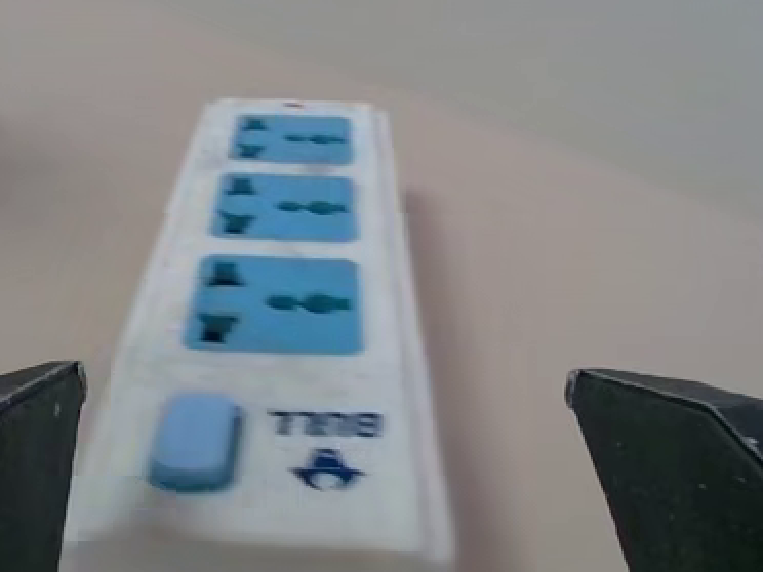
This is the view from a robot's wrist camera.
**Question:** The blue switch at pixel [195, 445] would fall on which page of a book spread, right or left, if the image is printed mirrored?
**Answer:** Right.

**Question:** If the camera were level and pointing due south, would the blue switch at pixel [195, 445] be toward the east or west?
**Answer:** East.

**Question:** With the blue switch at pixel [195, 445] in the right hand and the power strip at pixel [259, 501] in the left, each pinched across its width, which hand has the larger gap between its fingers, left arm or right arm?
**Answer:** Left arm.

